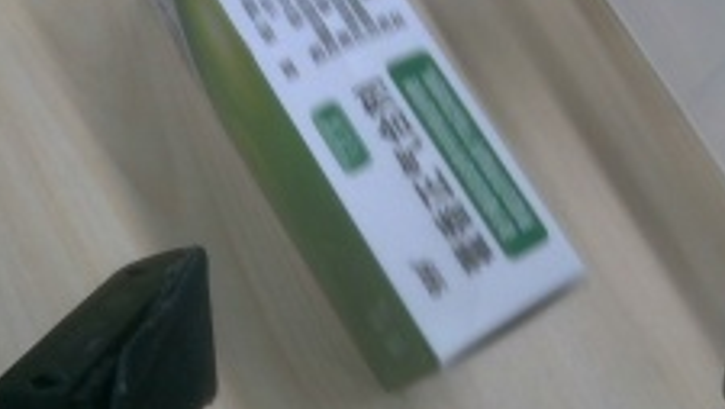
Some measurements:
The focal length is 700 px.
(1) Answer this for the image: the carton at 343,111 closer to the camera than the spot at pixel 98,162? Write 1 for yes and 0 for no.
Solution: 1
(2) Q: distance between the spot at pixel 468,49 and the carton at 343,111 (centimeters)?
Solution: 12.8 cm
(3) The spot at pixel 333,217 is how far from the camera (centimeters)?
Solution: 10.8 cm
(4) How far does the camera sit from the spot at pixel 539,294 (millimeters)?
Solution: 98 mm
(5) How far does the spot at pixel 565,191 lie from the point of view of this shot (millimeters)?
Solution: 209 mm
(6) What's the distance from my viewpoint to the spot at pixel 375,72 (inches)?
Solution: 4.2 in
